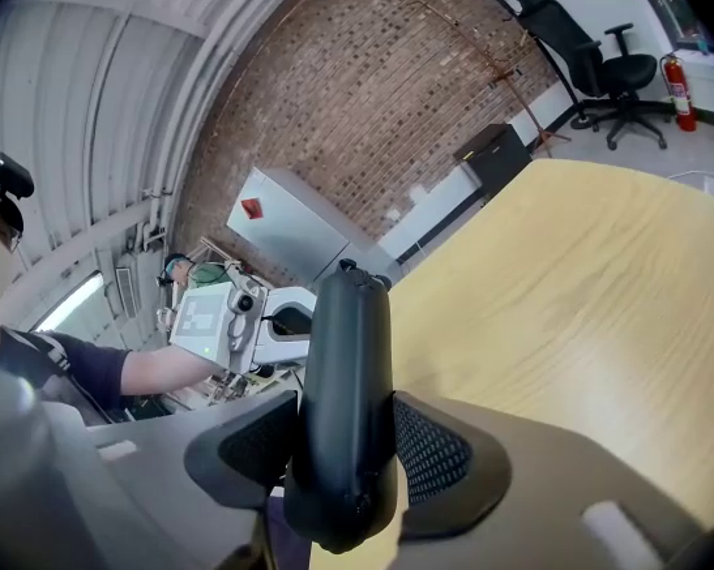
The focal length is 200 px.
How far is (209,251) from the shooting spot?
205.3 centimetres

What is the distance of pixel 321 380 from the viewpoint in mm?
92

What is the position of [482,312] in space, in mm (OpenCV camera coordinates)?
(154, 33, 221)

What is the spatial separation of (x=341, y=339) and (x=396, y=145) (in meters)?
1.876

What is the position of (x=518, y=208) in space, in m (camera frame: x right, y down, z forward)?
(0.265, -0.127, 0.265)

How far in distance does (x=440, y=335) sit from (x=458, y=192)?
1.859 meters

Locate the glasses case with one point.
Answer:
(347,334)

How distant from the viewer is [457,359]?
20.8cm

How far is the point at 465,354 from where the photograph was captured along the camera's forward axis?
0.204 m

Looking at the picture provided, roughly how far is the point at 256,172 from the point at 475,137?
5.358 ft

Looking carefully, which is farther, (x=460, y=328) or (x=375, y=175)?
(x=375, y=175)

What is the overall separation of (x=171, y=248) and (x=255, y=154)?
190.8 cm

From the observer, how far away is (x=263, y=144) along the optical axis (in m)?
1.485

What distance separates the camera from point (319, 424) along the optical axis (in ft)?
0.264

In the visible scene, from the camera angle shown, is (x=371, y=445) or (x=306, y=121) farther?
(x=306, y=121)

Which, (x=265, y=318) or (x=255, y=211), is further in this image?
(x=255, y=211)

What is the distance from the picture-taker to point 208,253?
207.1cm

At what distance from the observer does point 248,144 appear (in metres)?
1.477
